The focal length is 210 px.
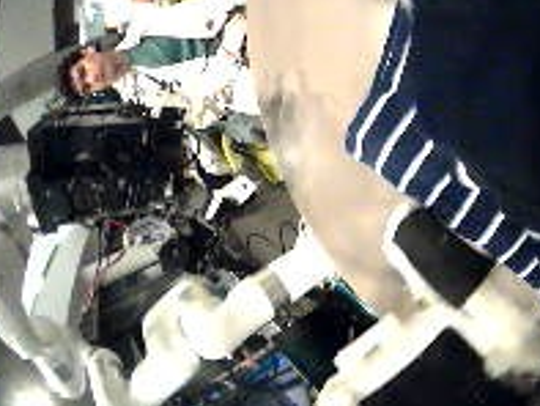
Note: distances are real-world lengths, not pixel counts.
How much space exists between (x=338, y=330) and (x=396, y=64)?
56.2 centimetres

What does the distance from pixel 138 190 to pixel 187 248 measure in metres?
0.087

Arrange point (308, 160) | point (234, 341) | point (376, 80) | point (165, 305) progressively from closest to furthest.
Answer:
point (376, 80)
point (308, 160)
point (234, 341)
point (165, 305)

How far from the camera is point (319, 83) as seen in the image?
20.7cm

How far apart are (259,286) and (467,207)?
0.348 m

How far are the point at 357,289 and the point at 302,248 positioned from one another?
16.2 cm

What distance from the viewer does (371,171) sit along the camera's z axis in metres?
0.199

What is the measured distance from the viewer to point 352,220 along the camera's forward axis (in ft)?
0.839

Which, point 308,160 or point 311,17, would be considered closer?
point 311,17

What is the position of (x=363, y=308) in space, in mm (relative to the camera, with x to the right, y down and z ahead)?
(205, 250, 422)

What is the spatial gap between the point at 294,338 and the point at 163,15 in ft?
3.550

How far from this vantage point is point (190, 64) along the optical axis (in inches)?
25.73

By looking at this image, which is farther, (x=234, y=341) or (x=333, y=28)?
(x=234, y=341)

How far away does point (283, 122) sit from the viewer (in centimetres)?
29.1

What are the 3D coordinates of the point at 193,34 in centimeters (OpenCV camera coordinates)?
(-31.6, -61.2, 60.9)

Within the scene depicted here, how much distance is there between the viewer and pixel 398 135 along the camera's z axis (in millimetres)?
142

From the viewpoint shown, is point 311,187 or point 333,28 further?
point 311,187

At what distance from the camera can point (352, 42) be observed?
0.493 feet

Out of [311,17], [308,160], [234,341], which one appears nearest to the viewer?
[311,17]

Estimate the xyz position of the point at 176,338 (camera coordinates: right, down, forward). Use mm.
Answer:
(-184, 258, 347)

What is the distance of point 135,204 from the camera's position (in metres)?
0.151

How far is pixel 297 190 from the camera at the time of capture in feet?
1.097

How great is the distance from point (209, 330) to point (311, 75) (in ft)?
1.373
